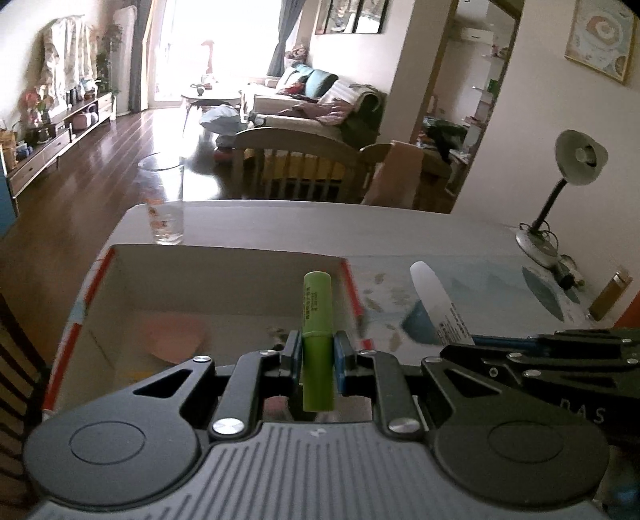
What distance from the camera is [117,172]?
2.163 metres

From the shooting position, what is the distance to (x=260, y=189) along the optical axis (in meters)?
1.911

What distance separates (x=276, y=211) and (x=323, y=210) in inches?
4.22

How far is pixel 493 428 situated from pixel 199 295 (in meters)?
0.359

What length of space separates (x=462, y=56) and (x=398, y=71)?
2.786m

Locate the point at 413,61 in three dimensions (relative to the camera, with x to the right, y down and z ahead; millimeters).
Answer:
(696, -1509, 1737)

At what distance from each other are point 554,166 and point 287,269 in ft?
3.699

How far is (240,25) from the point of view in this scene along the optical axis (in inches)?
131.97

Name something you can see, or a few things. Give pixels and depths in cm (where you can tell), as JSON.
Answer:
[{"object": "desk lamp", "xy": [579, 160]}, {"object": "open cardboard box", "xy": [224, 260], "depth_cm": 33.2}, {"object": "clear drinking glass", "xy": [163, 203]}, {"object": "green tube", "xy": [317, 320], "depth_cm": 14.8}]

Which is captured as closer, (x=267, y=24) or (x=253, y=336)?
(x=253, y=336)

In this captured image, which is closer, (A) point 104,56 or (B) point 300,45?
(A) point 104,56

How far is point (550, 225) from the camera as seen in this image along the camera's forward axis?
89.3 centimetres

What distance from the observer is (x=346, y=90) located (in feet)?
6.766

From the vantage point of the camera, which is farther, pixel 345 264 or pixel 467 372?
pixel 345 264

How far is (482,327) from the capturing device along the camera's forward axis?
0.469 metres

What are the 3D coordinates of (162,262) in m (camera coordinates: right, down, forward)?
(-0.181, -0.006, 0.317)

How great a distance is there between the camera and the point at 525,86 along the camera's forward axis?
86.6 centimetres

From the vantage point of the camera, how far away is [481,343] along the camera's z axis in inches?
6.13
